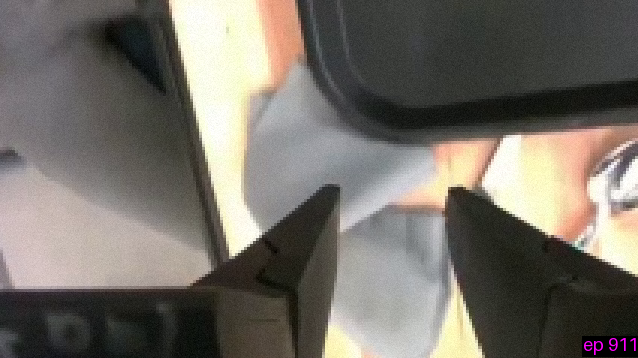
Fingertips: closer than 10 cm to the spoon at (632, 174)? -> no
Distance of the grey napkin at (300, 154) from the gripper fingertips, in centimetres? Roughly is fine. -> approximately 19 cm
